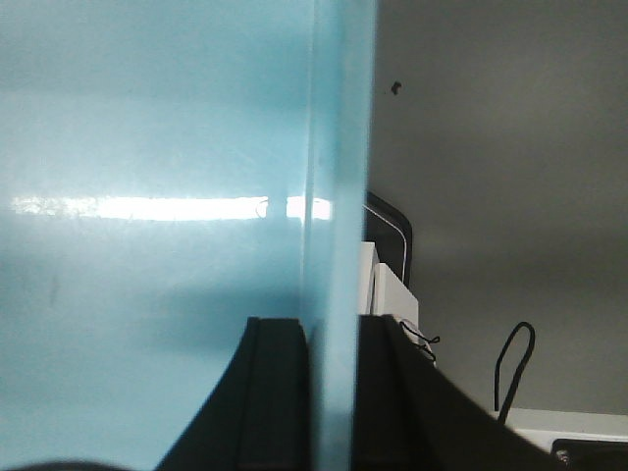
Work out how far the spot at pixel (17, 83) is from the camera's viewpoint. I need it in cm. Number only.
15.6

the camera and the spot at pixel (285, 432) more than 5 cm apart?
yes

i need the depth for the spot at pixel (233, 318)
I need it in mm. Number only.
166

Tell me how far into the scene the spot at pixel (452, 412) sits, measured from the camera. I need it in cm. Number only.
7.6

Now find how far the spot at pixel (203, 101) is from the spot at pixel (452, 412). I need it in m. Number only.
0.116

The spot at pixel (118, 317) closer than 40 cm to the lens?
yes

